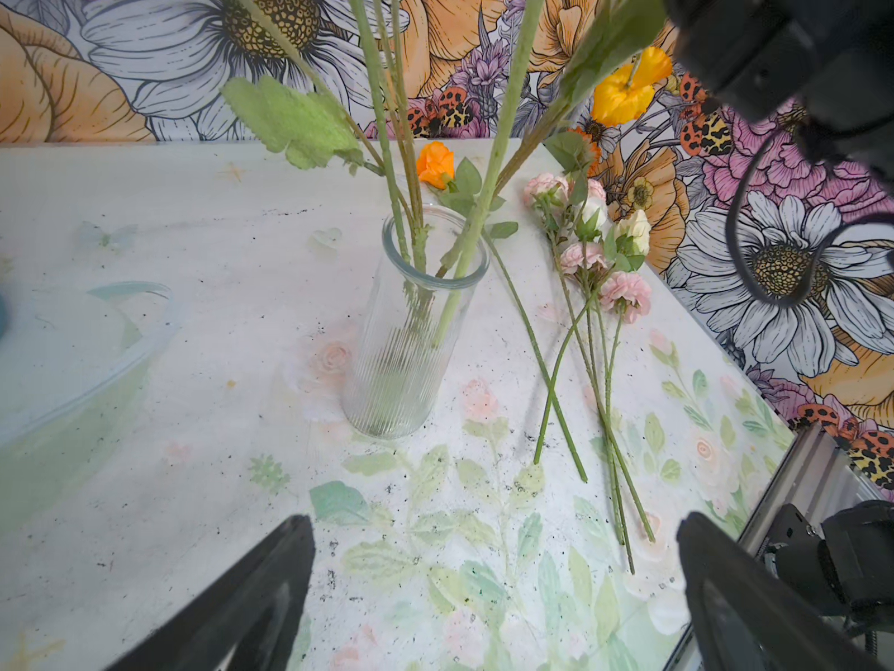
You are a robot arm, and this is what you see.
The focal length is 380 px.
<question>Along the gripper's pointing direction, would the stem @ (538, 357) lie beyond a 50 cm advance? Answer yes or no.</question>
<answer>No</answer>
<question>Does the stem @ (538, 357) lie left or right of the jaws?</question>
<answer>Right</answer>
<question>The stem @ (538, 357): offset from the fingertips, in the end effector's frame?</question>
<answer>Right by 5.0 cm, down by 16.2 cm, forward by 34.6 cm</answer>
